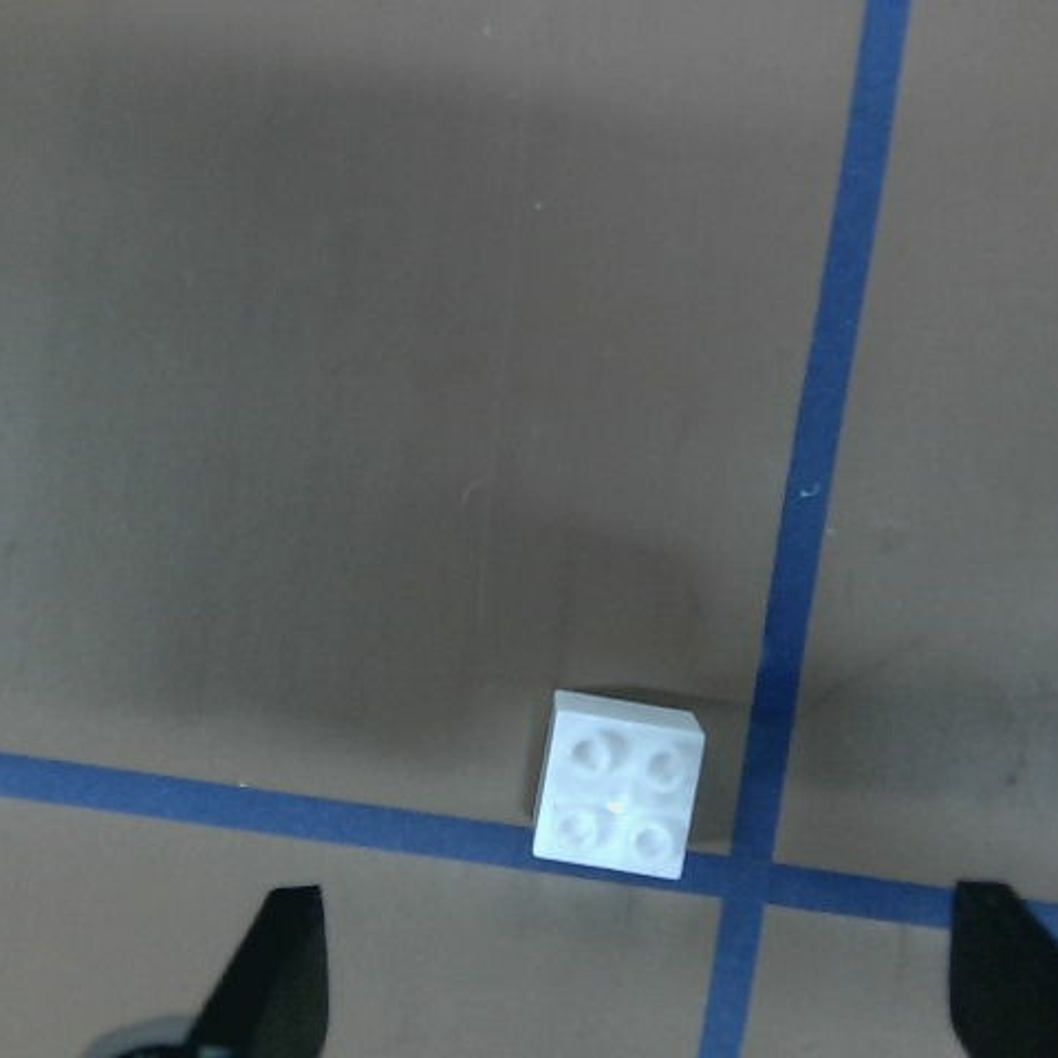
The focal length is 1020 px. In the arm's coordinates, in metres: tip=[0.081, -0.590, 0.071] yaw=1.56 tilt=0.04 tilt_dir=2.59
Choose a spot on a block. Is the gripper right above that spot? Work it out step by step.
Block: pixel (618, 783)
Spot straight below the gripper: (617, 785)
Gap right in the picture ~ 0.000 m
Gap up in the picture ~ 0.001 m
Picture right, in the arm's axes = (cos(yaw), sin(yaw)) = (cos(1.56), sin(1.56)) = (0.011, 1.000)
Picture up, in the arm's axes = (-sin(yaw), cos(yaw)) = (-1.000, 0.011)
Move = gap right * picture right + gap up * picture up = 0.000 * (0.011, 1.000) + 0.001 * (-1.000, 0.011) = (-0.001, 0.000) m
Goal = tip + move = (0.081, -0.590) + (-0.001, 0.000) = (0.080, -0.590) m
Length of the move = sqrt((-0.001)**2 + 0.000**2) = 0.001 m
Lined up (within 0.02 m)? 0.001 < 0.02, so yes
